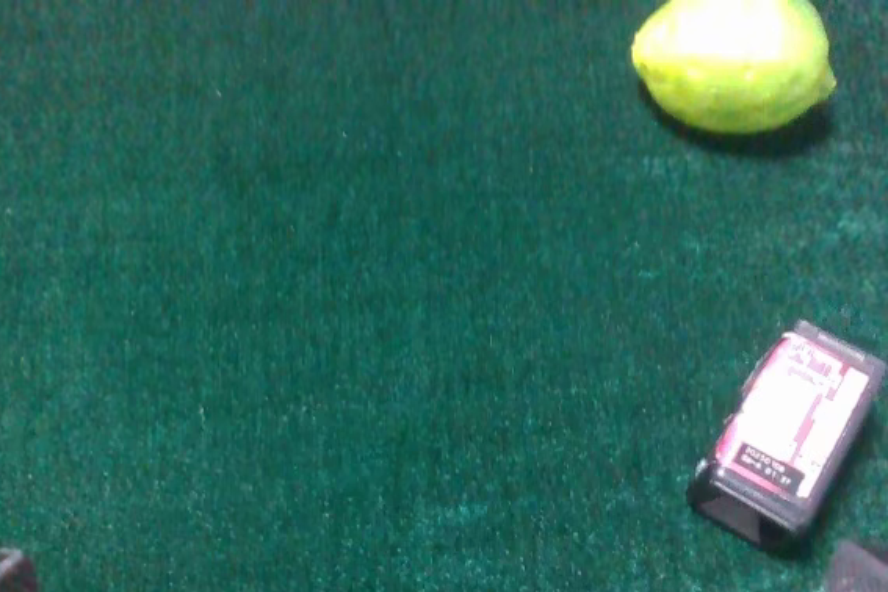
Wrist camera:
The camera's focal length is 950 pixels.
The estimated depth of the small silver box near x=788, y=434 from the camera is 36.1 cm.
